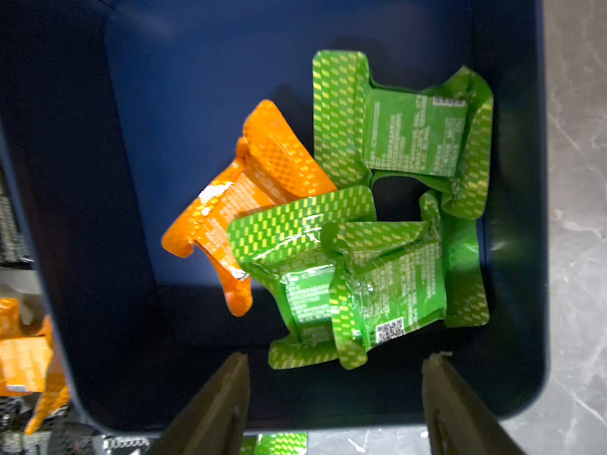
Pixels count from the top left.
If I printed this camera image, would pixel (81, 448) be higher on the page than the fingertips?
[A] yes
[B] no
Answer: B
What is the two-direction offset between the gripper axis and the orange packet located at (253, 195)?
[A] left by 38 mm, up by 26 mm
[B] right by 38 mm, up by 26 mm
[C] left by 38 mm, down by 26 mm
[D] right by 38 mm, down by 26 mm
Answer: A
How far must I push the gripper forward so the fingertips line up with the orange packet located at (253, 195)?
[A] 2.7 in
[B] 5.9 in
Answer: A
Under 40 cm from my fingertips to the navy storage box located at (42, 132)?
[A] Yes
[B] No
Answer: A
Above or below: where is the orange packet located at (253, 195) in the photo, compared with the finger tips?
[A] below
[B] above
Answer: B
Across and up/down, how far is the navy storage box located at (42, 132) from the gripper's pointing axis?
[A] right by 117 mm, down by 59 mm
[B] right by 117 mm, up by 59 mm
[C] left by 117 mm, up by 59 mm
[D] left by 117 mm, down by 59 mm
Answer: C
